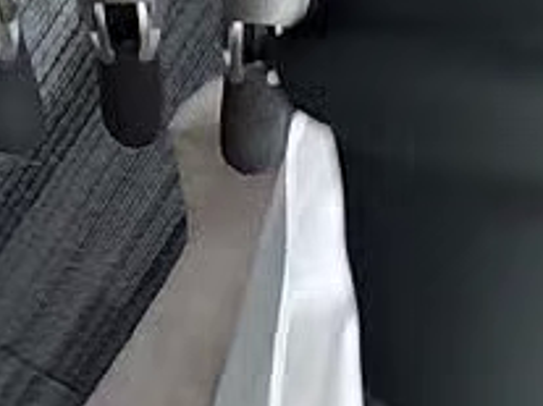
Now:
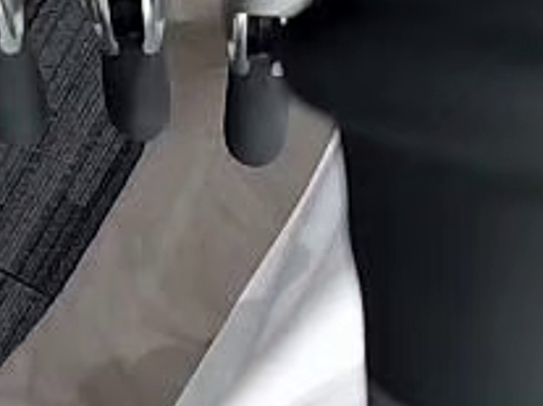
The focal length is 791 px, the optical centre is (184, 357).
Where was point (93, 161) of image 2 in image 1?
[133, 260]
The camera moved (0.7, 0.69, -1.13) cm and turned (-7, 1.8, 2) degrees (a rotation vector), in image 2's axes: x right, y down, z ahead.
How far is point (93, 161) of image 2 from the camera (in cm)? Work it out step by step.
Match in image 1: (133, 260)
Lens distortion: small
With the camera's turn undone = (133, 260) rotated by (7, -1.8, -2) degrees = (101, 162)
Shift in x = 101 - 93 = 8 px, too small to triangulate
Depth ≈ 66.3 cm
